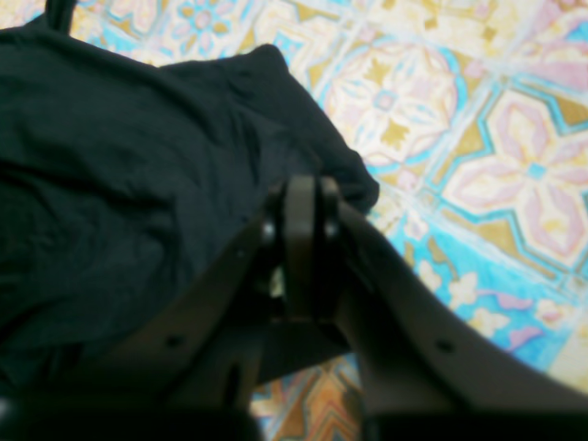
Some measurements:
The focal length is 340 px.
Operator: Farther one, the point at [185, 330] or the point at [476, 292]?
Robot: The point at [476, 292].
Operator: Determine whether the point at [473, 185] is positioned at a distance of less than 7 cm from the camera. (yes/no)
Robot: No.
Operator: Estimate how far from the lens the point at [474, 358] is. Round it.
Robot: 5 cm.
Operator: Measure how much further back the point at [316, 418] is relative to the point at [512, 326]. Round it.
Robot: 3 cm.
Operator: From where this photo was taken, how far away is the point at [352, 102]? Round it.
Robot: 20 cm.
